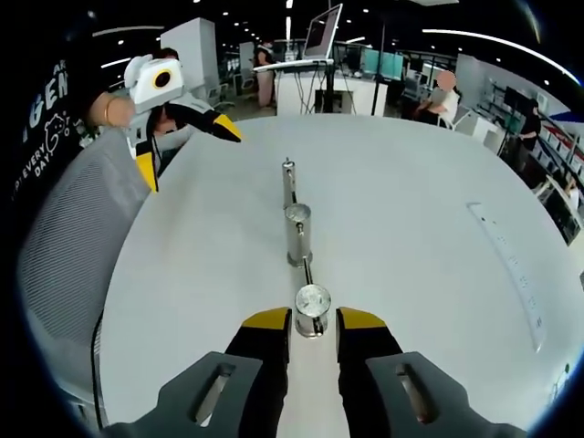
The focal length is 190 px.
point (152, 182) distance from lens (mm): 148
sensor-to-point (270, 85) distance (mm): 2815
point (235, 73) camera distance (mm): 3464
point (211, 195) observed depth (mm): 264
